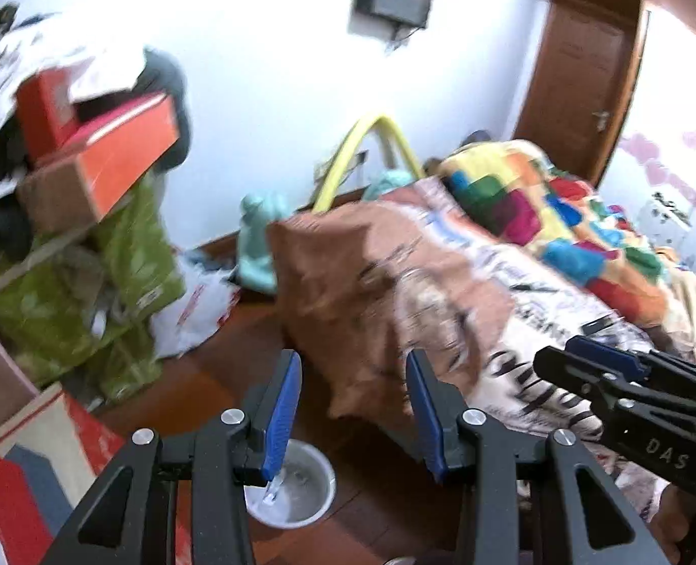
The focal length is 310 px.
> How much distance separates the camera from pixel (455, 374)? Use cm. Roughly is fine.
44
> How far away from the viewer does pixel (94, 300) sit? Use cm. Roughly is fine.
45
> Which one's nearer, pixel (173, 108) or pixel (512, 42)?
pixel (173, 108)
